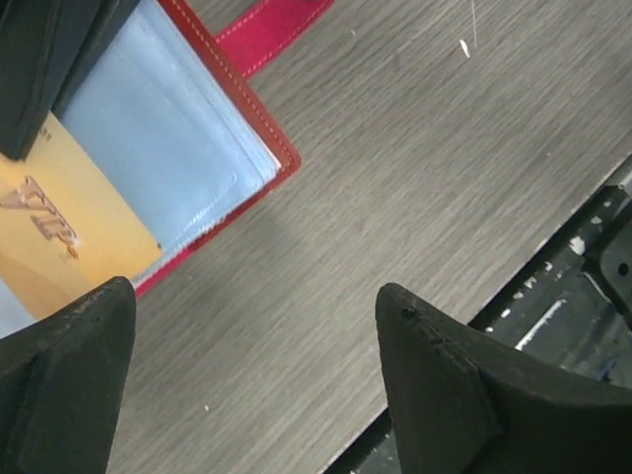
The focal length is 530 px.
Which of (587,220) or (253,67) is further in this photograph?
(587,220)

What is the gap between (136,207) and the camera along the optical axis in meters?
0.19

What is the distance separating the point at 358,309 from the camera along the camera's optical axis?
233 millimetres

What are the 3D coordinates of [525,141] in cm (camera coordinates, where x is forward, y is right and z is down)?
(25.7, 9.7, -4.5)

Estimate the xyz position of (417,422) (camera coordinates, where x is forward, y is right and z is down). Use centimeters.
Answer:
(11.1, 2.0, 3.8)

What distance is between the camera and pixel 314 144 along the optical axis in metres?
0.22

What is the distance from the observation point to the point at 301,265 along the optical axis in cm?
22.3

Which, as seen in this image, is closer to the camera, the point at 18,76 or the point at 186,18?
the point at 18,76

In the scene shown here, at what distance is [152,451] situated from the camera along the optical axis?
8.12 inches

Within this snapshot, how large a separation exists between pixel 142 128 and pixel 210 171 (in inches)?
1.16

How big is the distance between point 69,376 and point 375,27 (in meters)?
0.19

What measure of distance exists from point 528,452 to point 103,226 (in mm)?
155

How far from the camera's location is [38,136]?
0.17 metres

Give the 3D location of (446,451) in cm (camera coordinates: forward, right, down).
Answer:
(9.5, 2.2, 3.7)

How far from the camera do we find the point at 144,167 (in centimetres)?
19.0

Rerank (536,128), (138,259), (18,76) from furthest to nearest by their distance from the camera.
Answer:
(536,128) > (138,259) > (18,76)

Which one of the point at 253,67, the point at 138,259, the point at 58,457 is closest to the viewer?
the point at 58,457

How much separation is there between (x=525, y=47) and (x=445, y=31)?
0.04 metres

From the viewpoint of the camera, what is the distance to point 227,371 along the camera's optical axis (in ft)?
0.71

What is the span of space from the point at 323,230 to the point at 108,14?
11.7cm

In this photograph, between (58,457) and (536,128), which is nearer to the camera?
(58,457)

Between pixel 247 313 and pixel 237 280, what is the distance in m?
0.01

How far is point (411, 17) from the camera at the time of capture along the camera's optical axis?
0.23 m
